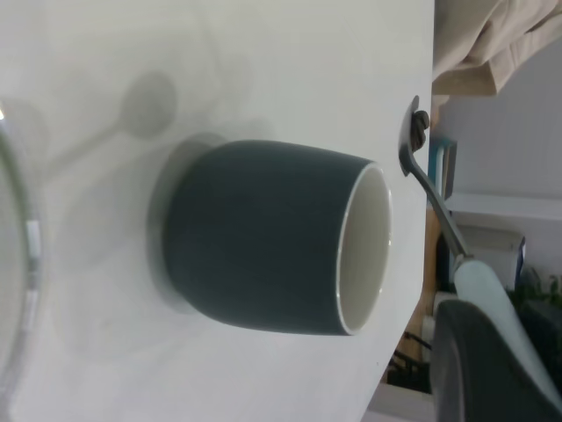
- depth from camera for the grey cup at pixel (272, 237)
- 231 millimeters
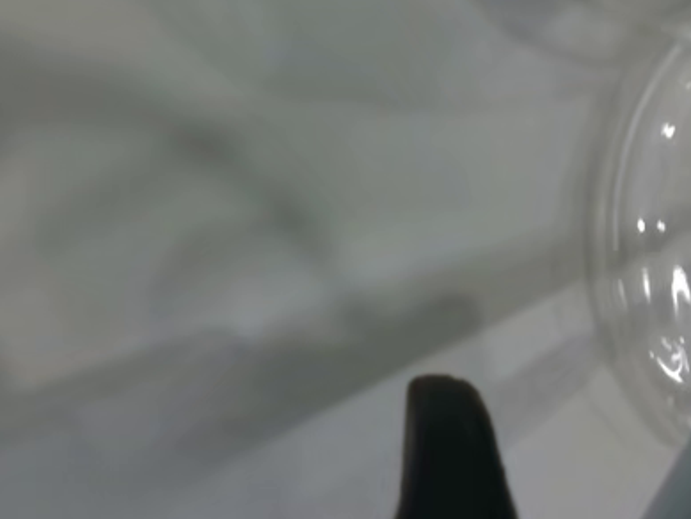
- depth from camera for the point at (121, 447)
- 150 millimeters
